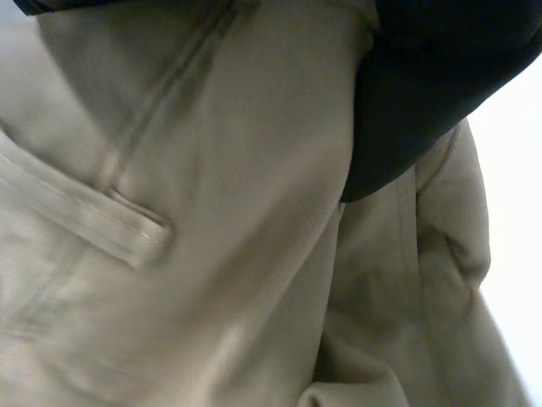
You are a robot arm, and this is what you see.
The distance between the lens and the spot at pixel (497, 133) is 35.4 centimeters.
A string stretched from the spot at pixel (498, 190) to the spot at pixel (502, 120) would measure 11.9 centimeters.
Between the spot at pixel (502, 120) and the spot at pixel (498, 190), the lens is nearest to the spot at pixel (498, 190).
